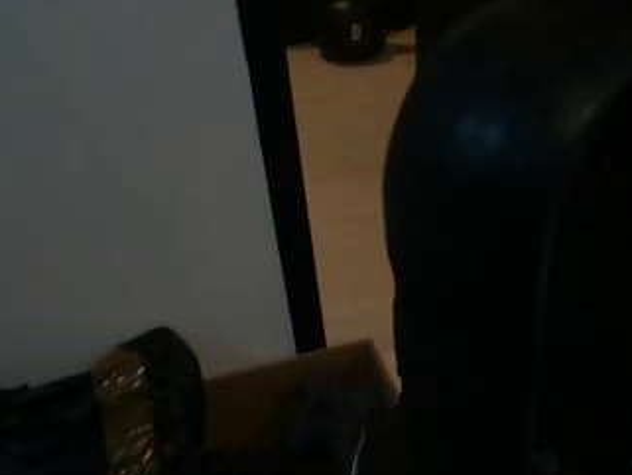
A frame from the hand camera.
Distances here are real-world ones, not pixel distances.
1. Say how far the spot at pixel (146, 69) is from the spot at pixel (109, 276). Roughly is fine.
15cm.
2. How far does the spot at pixel (294, 343) lie from the point of view of this shot? Roughly is fine.
63cm.
3. From the camera, how far is the spot at pixel (130, 339)? Roughly is fine.
57cm.
4. how far is the spot at pixel (58, 131) from the spot at pixel (2, 359) in real life
Roughly is fine.
17cm.
5. Could you check if the spot at pixel (146, 69) is closer to the camera than 110cm? Answer yes or no.
Yes.
6. Depth to the spot at pixel (2, 359), please. Roughly is fine.
56cm.
7. Where along the depth axis is the spot at pixel (0, 184), counting from the camera? Roughly is fine.
49cm.
8. What is the Euclidean distance between the spot at pixel (130, 339) and the spot at pixel (294, 343)? Roughly is fine.
12cm.
